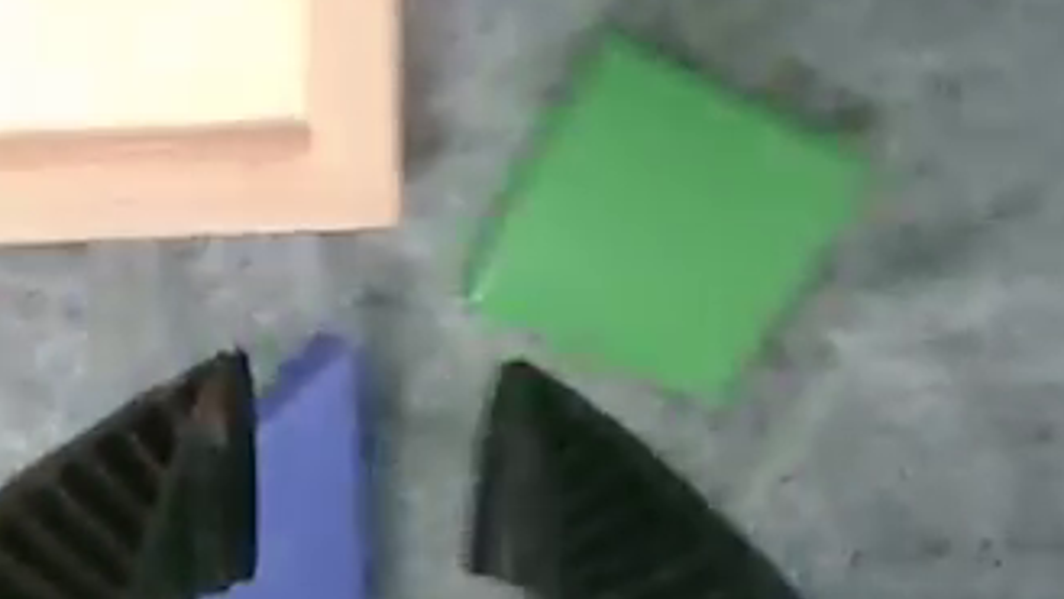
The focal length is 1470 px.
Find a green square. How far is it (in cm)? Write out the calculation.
Location: (661, 208)
Opposite edges: (520, 160), (797, 293)
Size in the image = √((797 - 520)² + (293 - 160)²) = 307 px
Real size ≈ 3.6 cm
Distance = focal length × real size / size in the image = 1470 × 3.6 / 307 = 17.2 cm
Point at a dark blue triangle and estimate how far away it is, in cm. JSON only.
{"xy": [299, 526], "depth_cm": 18.1}
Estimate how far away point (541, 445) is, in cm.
11.6
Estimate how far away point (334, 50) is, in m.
0.160
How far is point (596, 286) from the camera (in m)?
0.169
